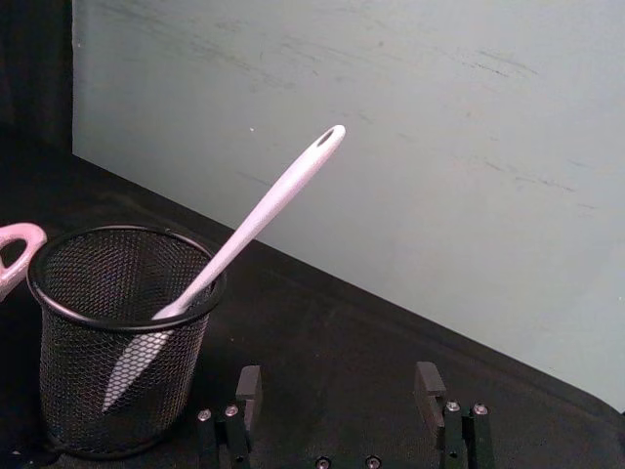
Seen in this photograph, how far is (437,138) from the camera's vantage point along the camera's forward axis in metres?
0.634

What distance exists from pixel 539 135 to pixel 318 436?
55.7 cm

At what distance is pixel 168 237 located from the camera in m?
0.226

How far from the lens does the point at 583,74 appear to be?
1.790 feet

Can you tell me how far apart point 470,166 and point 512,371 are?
0.360 metres

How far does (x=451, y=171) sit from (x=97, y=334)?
60.1 cm

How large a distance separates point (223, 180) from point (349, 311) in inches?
19.26

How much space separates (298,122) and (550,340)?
609 millimetres

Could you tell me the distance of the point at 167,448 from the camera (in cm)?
23.6

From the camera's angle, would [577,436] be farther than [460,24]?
No

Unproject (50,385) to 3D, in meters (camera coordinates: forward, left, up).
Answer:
(0.196, 0.134, -0.077)

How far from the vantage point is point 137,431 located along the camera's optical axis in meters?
0.213

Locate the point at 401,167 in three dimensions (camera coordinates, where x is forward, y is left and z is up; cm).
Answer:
(66.8, -15.6, 11.7)

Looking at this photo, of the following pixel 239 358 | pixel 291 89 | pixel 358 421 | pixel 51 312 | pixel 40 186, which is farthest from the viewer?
pixel 291 89

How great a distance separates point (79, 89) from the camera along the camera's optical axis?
2.659ft

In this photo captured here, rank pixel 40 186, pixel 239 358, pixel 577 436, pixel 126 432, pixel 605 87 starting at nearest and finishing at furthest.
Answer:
pixel 126 432 → pixel 239 358 → pixel 577 436 → pixel 40 186 → pixel 605 87

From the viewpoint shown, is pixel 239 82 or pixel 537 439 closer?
pixel 537 439

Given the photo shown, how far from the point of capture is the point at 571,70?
548mm

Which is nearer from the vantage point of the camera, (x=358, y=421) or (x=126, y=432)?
(x=126, y=432)

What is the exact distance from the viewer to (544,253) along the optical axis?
64.8 centimetres

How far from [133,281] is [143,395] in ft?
0.218

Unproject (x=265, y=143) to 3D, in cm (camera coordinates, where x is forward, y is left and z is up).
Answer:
(72.8, 8.8, 17.4)

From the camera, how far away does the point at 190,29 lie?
69.4 centimetres
